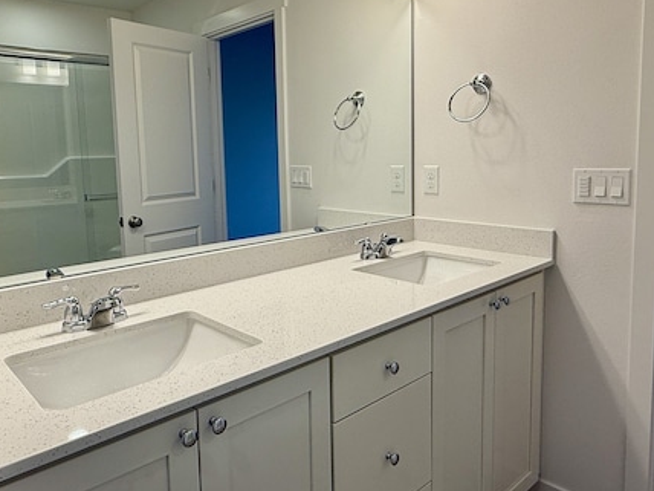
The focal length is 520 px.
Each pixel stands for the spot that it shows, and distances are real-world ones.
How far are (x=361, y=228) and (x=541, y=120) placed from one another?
77 centimetres

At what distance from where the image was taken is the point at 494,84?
79.8 inches

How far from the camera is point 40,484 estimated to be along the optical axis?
0.79 meters

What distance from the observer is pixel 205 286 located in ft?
5.41

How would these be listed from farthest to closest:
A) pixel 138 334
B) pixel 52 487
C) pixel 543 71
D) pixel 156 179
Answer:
pixel 543 71 > pixel 156 179 > pixel 138 334 > pixel 52 487

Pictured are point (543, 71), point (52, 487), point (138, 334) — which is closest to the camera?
point (52, 487)

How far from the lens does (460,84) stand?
2.12 metres

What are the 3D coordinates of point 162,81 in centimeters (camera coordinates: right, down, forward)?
(-52, -51, 157)

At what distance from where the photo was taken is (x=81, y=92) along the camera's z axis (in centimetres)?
138

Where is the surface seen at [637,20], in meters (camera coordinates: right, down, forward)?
(0.96, -0.70, 1.68)

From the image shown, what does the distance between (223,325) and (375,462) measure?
511 mm

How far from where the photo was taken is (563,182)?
1.93 meters

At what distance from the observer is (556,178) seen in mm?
1938

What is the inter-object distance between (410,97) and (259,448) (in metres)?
1.65

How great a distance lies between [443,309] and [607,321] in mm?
734

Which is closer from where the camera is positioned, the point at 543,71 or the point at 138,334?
the point at 138,334

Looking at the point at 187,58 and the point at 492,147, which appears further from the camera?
the point at 492,147

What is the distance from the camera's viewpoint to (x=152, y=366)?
1310 mm

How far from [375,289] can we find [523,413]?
0.78 metres

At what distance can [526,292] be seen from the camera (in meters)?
1.90

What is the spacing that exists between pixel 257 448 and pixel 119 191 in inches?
33.6

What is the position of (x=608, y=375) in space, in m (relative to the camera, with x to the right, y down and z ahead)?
(0.95, 0.43, 1.93)

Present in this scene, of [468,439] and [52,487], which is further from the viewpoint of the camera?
[468,439]
